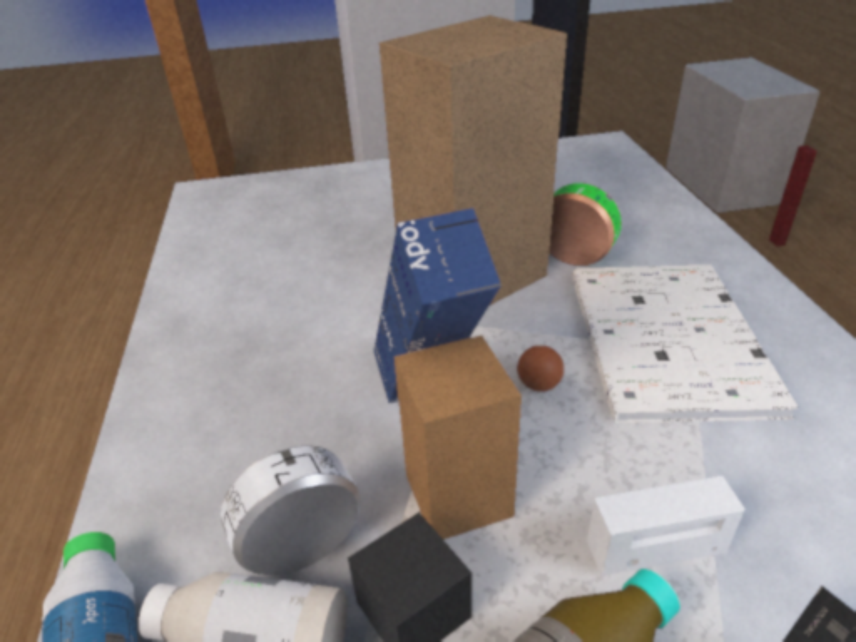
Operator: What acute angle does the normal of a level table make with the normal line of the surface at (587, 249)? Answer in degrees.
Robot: about 90°
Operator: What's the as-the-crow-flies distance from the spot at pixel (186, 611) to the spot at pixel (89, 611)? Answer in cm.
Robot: about 5.6 centimeters
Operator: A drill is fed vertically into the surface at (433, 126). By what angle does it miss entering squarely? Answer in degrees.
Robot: about 90°
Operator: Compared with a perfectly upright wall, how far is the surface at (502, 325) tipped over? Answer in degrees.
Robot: about 90°
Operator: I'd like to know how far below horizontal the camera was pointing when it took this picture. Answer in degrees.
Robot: about 38°
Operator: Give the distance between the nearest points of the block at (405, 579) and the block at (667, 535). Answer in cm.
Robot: about 8.9 centimeters
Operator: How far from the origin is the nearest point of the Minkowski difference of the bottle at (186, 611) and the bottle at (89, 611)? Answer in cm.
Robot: about 0.4 centimeters
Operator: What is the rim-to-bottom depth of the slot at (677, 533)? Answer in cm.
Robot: about 0.5 centimeters
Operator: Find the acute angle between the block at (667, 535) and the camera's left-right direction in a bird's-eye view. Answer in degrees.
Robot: about 10°
